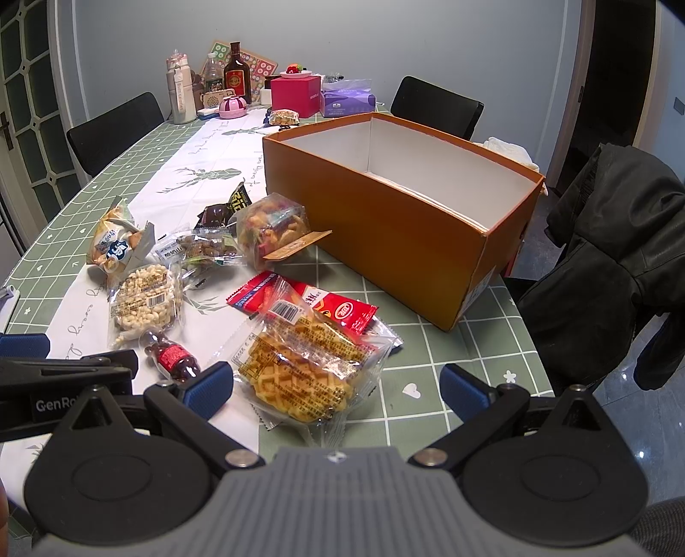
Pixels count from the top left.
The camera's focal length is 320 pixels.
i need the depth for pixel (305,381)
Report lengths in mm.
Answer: 209
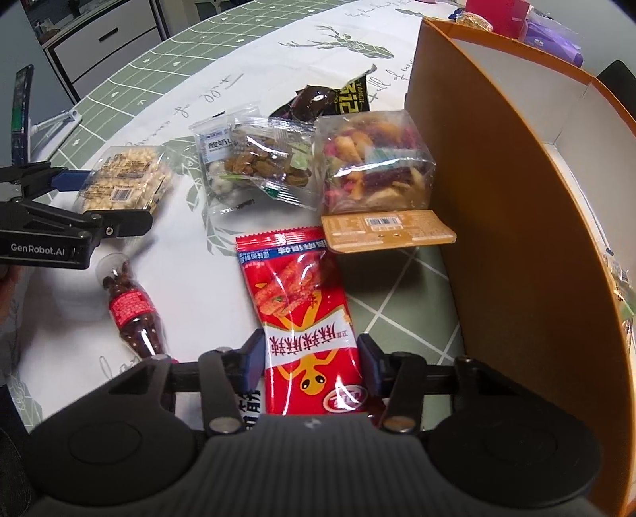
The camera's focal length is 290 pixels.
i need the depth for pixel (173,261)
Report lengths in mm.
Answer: 197
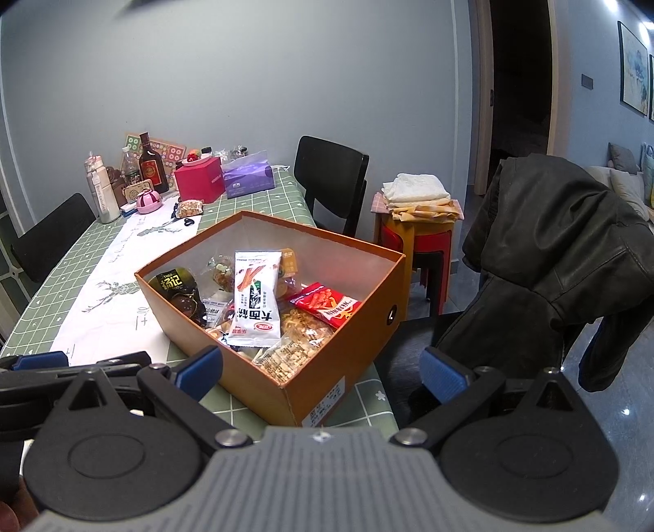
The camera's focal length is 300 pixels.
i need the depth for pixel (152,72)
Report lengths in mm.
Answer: 828
